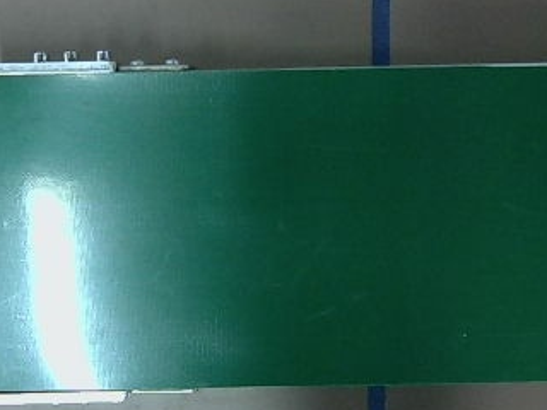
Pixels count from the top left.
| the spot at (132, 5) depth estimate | 0.42 m |
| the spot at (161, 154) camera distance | 0.36 m |
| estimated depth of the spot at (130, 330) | 0.37 m |
